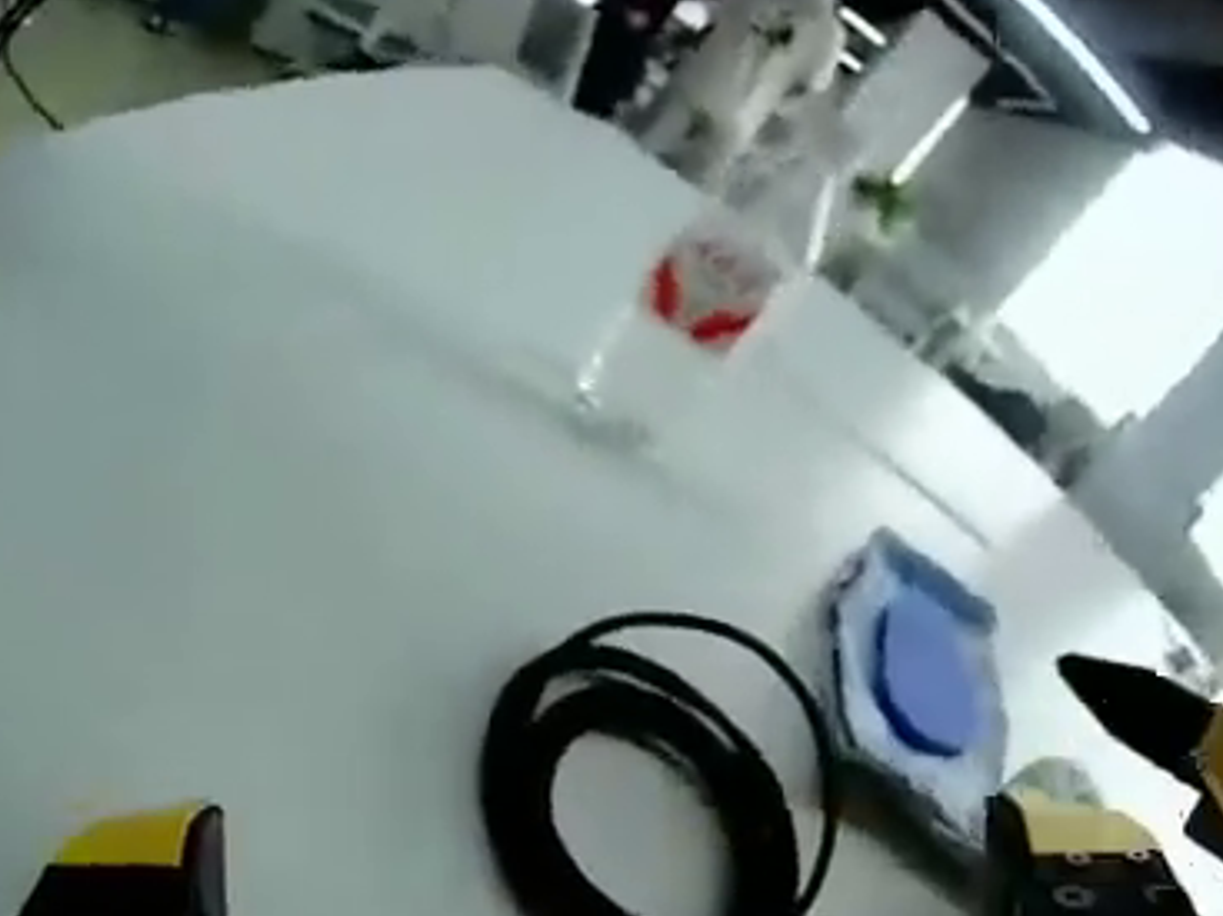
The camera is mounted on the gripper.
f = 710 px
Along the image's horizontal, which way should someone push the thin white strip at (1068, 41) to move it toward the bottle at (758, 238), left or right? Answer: Left.
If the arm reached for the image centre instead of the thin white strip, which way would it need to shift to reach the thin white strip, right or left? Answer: Right.
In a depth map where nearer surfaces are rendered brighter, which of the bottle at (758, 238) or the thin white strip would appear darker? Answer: The thin white strip.
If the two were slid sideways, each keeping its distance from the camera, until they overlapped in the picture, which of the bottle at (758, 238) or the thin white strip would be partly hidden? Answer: The thin white strip.
